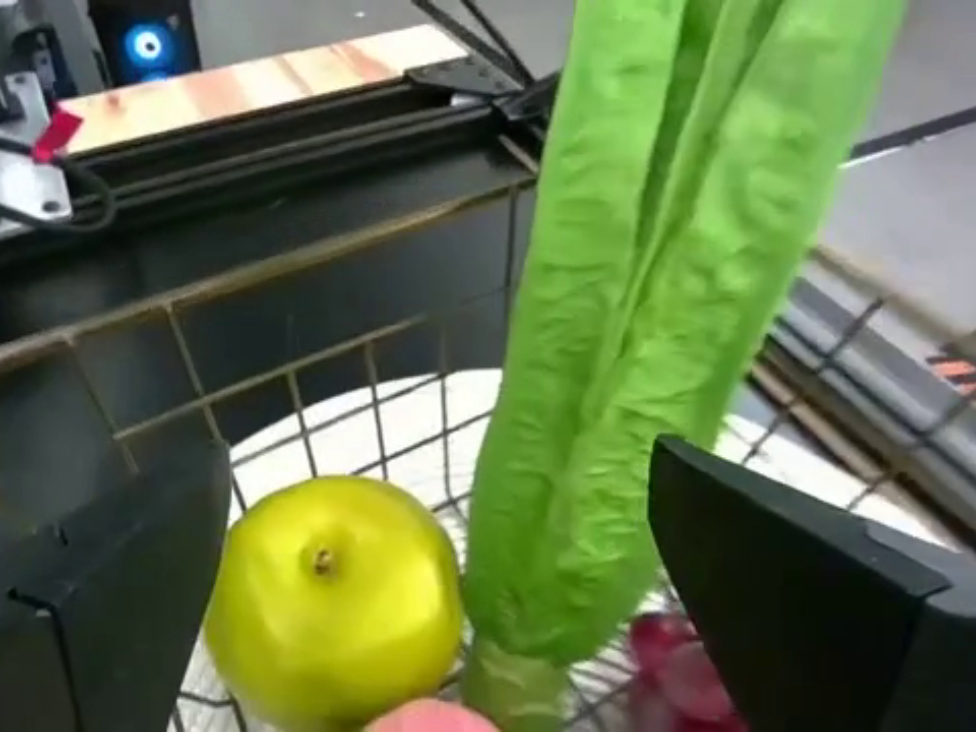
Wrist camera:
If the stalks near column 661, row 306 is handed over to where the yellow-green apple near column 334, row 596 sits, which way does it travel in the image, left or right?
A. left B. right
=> A.
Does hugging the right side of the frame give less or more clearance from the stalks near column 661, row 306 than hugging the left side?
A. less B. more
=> A.
